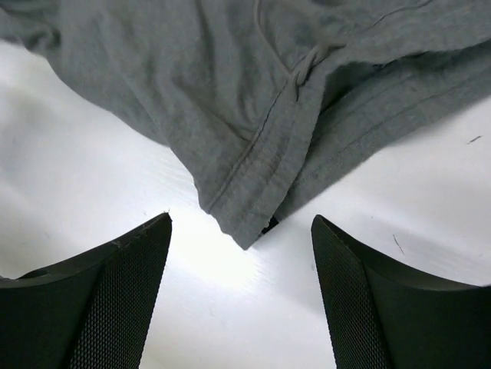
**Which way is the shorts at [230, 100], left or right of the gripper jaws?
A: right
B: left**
B

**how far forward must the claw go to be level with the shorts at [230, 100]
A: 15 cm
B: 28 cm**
A

